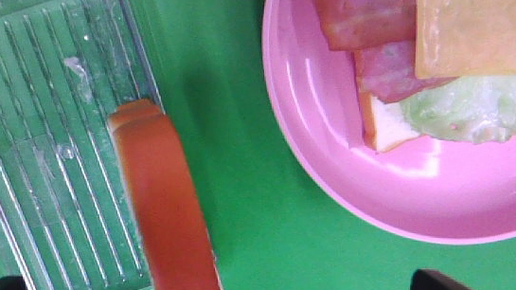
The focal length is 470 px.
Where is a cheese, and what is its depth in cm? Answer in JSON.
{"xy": [470, 33], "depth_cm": 23.1}
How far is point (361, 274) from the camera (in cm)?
28.7
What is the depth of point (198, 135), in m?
0.268
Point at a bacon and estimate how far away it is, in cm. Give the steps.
Location: (383, 66)
Endpoints: (395, 43), (408, 95)
Size in pixels = sqrt((408 - 395)**2 + (95 - 43)**2) = 54 px
Real size ~ 2.7 cm
Depth = focal length * real size / size in pixels = 470 * 2.7 / 54 = 23.5 cm
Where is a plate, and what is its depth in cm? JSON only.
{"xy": [430, 190], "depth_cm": 26.4}
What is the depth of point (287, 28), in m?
0.246
